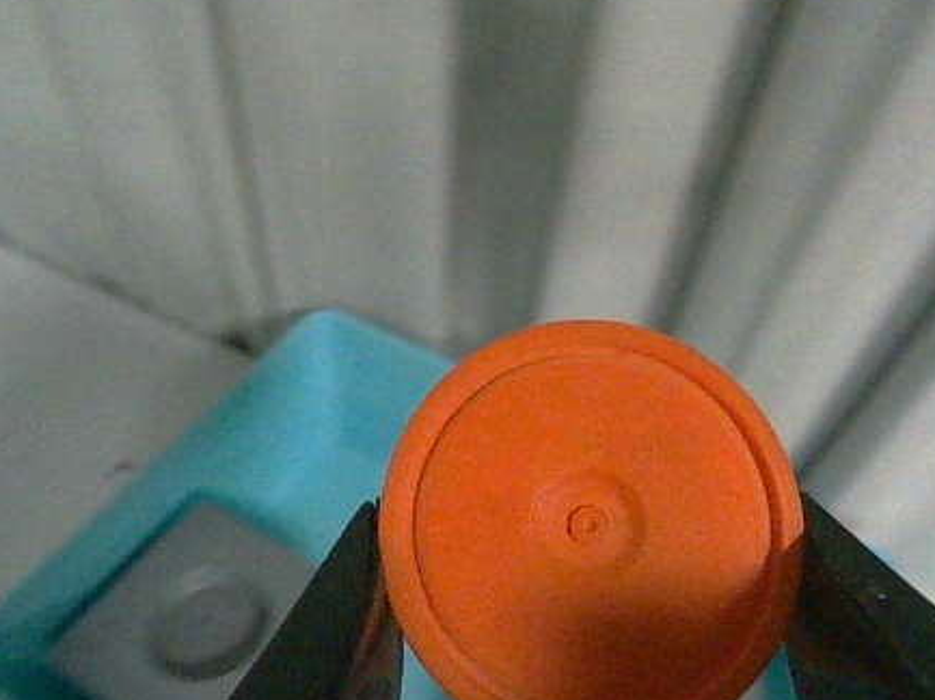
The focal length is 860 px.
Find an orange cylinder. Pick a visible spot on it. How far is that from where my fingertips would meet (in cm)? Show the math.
Where the fingertips would meet: at (546, 517), depth ≈ 10.0 cm
Orange cylinder: at (590, 487), depth ≈ 9.0 cm
Ahead = object depth - fingertip depth = 9.0 - 10.0 = -1.0 cm
Right of the fingertips ≈ 0.4 cm
Down from the fingertips ≈ -0.5 cm
Total distance = √(ahead² + right² + down²) = √((-1.0)² + 0.4² + (-0.5)²) = 1.2 cm
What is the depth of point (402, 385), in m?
0.473
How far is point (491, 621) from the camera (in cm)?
8.6
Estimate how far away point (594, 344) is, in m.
0.094
